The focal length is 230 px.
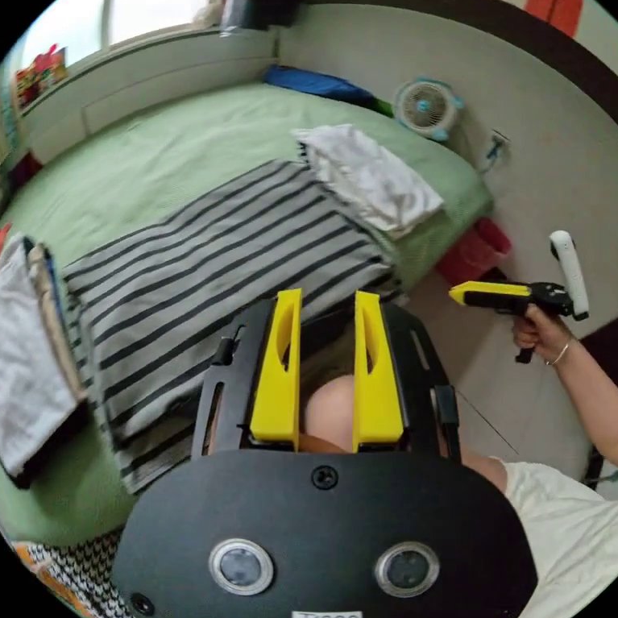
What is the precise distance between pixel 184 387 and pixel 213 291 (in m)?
0.124

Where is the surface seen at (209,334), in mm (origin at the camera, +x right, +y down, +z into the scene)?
(-119, 31, 258)

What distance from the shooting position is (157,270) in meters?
0.285

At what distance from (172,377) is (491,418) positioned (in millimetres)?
1053

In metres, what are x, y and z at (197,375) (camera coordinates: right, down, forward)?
(-0.130, 0.076, 0.240)

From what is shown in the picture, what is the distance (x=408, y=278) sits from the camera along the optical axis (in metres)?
0.388

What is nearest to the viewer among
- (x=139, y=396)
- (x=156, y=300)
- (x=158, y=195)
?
(x=139, y=396)

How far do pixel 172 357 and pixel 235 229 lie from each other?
0.664 feet

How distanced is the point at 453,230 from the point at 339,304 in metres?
0.386

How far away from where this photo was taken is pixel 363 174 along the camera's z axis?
1.191 feet

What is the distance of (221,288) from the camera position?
11.14 inches

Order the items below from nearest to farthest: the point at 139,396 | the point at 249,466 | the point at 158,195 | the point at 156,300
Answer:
the point at 249,466, the point at 139,396, the point at 156,300, the point at 158,195

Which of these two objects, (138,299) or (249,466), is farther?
(138,299)

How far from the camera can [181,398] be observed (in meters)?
0.228

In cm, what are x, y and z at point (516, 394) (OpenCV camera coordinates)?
(91.8, 39.6, 69.6)

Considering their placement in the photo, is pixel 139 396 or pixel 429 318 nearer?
pixel 139 396

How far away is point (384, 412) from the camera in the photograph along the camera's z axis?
0.066 metres

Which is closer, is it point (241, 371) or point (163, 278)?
point (241, 371)

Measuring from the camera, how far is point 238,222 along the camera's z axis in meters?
0.329

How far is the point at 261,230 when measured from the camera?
323 mm

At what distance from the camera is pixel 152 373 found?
0.232 metres

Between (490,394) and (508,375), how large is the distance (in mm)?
155

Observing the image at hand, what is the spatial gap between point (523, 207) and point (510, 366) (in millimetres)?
703
